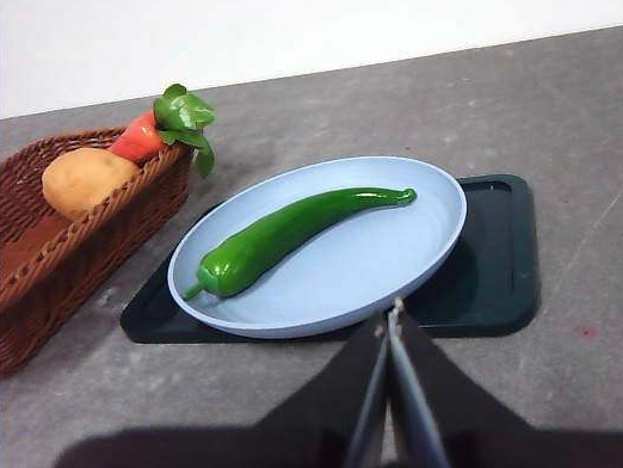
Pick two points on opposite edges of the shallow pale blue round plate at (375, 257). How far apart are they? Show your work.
True span ≈ 19.2 cm
Opposite edges: (173, 297), (464, 200)
Apparent span = √((464 − 173)² + (297 − 200)²) = 307 px
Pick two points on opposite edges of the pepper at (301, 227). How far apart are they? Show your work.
True span ≈ 15.1 cm
Opposite edges: (192, 285), (379, 187)
Apparent span = √((379 − 192)² + (285 − 187)²) = 211 px
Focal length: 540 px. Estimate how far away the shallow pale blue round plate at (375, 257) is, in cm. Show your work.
Distance from the camera = focal length × true span ÷ apparent span = 540 × 19.2 ÷ 307 = 33.8 cm
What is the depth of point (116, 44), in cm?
77.7
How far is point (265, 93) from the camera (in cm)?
73.2
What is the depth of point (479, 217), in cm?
38.3
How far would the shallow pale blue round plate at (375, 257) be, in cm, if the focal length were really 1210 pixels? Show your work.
Distance from the camera = focal length × true span ÷ apparent span = 1210 × 19.2 ÷ 307 = 75.7 cm
